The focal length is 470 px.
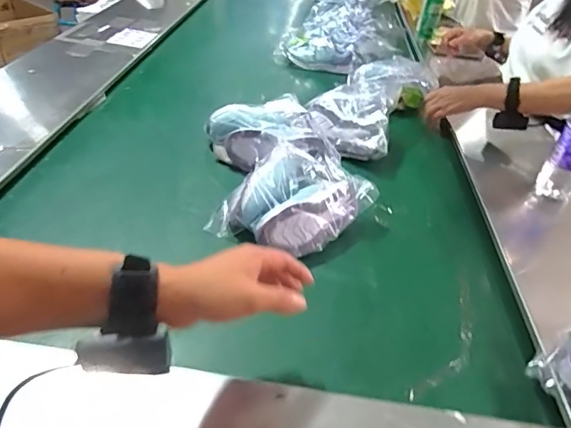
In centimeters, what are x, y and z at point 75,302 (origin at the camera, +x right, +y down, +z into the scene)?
(-16.8, 7.0, 37.6)

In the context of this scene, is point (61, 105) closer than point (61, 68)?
Yes

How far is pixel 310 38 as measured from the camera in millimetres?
1350

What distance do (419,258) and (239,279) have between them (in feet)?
1.360

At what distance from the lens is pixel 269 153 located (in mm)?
806

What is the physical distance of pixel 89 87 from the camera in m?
1.016

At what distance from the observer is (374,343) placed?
609mm

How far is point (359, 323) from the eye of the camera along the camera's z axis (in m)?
0.633

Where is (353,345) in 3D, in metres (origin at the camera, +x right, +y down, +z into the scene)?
(0.085, 0.164, 0.602)

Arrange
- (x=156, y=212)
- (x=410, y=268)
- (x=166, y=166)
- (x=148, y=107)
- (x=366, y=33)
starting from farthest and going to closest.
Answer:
1. (x=366, y=33)
2. (x=148, y=107)
3. (x=166, y=166)
4. (x=156, y=212)
5. (x=410, y=268)

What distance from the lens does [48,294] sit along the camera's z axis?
0.365m

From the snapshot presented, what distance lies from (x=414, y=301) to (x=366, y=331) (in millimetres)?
95

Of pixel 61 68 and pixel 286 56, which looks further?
pixel 286 56

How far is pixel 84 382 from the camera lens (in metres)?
0.476

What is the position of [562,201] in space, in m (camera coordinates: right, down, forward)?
(0.506, -0.024, 0.862)

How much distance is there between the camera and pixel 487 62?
5.403 ft

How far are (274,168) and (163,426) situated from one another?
1.390 feet

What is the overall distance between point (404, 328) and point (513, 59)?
36.79 inches

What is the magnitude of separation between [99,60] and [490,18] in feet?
4.454

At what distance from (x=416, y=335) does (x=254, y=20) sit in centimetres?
159.3

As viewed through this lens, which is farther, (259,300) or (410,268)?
(410,268)

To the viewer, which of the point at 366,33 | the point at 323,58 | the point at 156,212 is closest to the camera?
the point at 156,212

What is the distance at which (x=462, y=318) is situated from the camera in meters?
0.652
